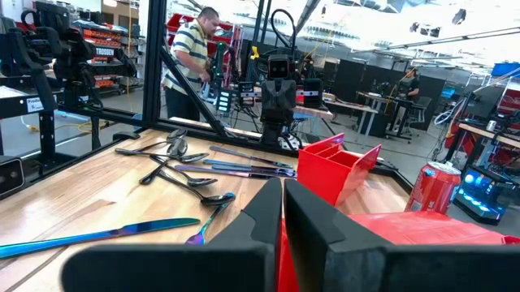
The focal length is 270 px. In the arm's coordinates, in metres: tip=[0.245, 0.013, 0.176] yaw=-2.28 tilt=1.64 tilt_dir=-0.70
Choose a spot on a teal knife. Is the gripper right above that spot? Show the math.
Teal knife: pixel (15, 250)
Where the gripper would land: below the picture
Offset right in the picture ≈ -0.245 m
Offset up in the picture ≈ 0.143 m
Picture right, in the arm's axes = (cos(yaw), sin(yaw)) = (cos(-2.28), sin(-2.28)) = (-0.651, -0.759)
Picture up, in the arm's axes = (-sin(yaw), cos(yaw)) = (0.759, -0.651)
Move = offset right × picture right + offset up × picture up = -0.245 × (-0.651, -0.759) + 0.143 × (0.759, -0.651) = (0.268, 0.093) m
New position = tip + move = (0.245, 0.013) + (0.268, 0.093) = (0.513, 0.106) m
Distance to move = √(0.268² + 0.093²) = 0.284 m
Lined up (within 0.02 m)? 0.284 ≥ 0.02, so no
